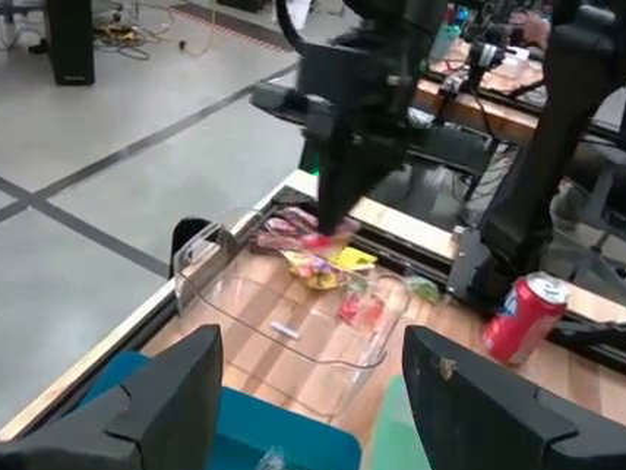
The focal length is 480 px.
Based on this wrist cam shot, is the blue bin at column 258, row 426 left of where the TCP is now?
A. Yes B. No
A
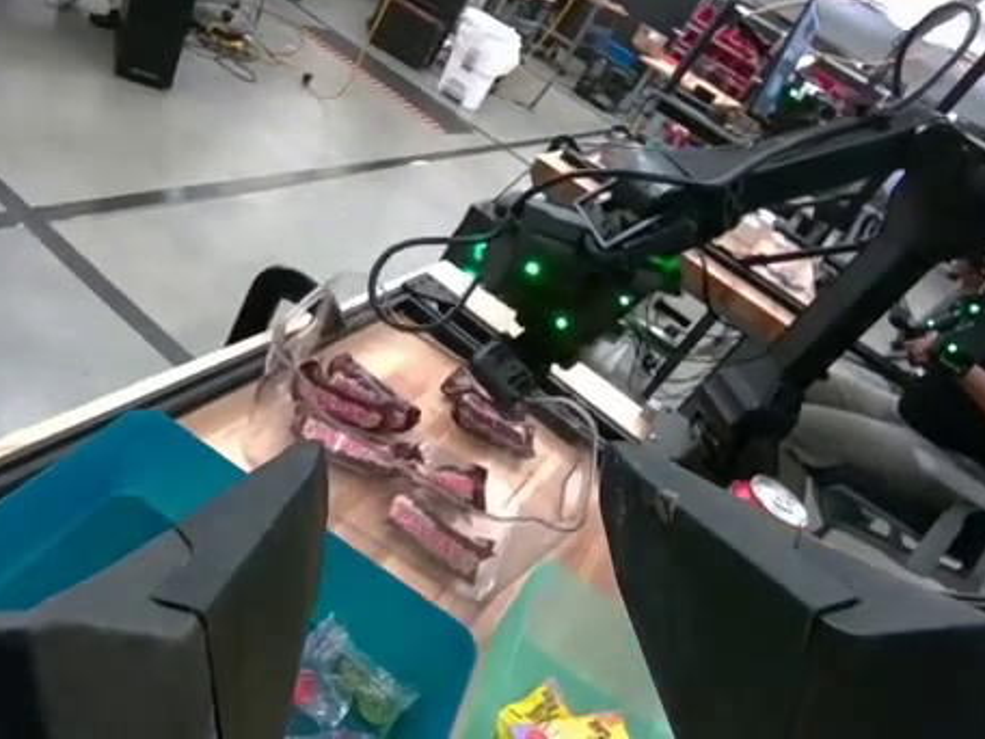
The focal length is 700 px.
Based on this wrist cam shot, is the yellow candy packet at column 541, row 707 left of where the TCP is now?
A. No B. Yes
A
